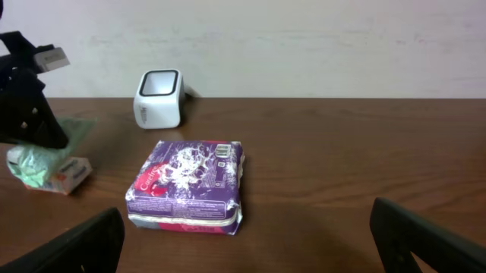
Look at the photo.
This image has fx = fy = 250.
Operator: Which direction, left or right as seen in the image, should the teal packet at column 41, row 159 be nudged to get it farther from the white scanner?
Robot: Left
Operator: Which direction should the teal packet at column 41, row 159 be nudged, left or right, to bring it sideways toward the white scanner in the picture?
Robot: Right
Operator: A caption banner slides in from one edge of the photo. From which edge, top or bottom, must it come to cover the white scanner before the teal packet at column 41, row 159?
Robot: Top
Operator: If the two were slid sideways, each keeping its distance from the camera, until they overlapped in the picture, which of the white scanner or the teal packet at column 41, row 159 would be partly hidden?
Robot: The white scanner
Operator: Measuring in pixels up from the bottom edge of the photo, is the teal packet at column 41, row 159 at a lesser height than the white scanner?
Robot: Yes
